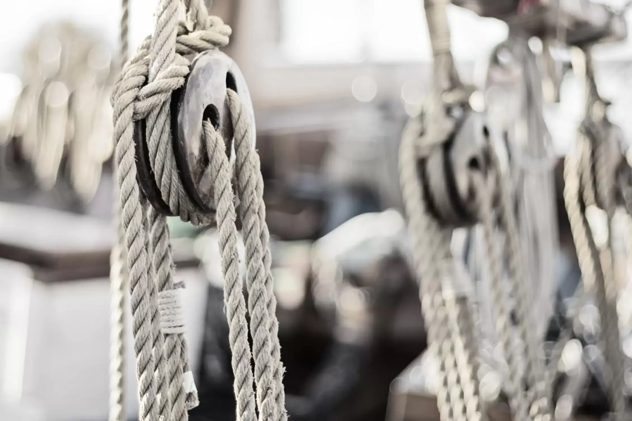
What's the length of the vector from the wooden pulley block seen at (190,127) to the knot in rope seen at (160,86) in inches? Answer in a sentence.
=> The distance of the wooden pulley block seen at (190,127) from the knot in rope seen at (160,86) is about 1.8 in.
Would you say the knot in rope seen at (160,86) sits under 30 in away from the camera?
=> no
How far is the wooden pulley block seen at (190,127) from where the picture was taken in inches? Answer in a sentence.
=> Along the camera's viewing axis, the wooden pulley block seen at (190,127) is 38.9 in out.
